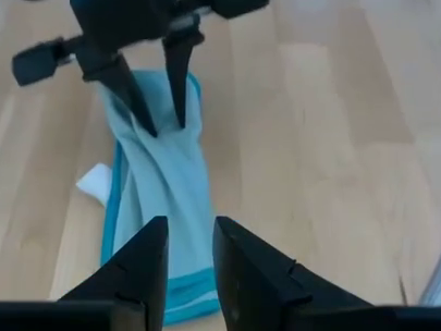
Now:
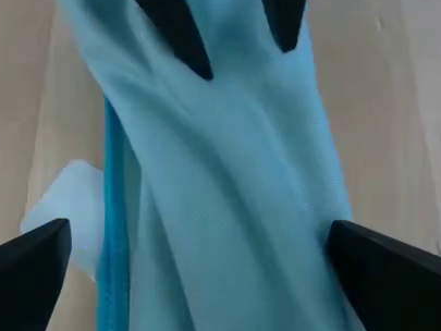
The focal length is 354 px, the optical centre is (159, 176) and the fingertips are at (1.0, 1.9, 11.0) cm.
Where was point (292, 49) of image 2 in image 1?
[185, 127]
